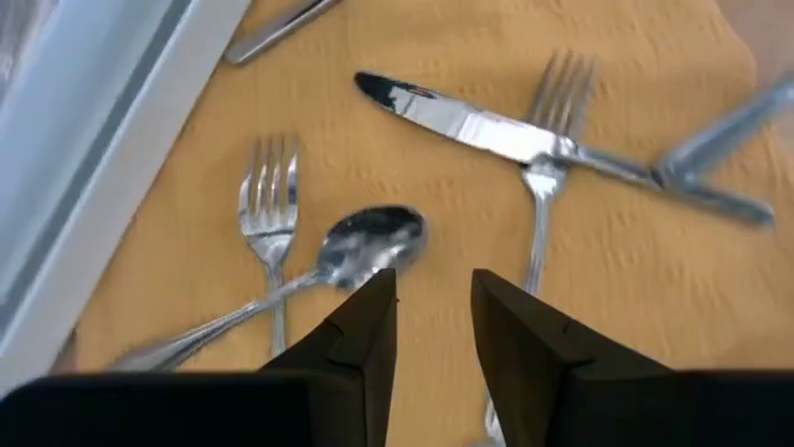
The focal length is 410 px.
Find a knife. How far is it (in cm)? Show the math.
Location: (478, 128)
Endpoints: (358, 86), (763, 224)
Apparent span = √((763 − 358)² + (224 − 86)²) = 428 px
Actual span ≈ 21.8 cm
Depth = focal length × actual span / apparent span = 410 × 21.8 / 428 = 20.9 cm
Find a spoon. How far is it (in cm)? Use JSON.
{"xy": [376, 241], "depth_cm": 19.5}
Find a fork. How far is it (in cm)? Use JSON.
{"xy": [268, 194], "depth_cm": 20.0}
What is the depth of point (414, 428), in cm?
19.8
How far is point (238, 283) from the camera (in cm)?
20.8
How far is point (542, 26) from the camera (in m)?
0.219
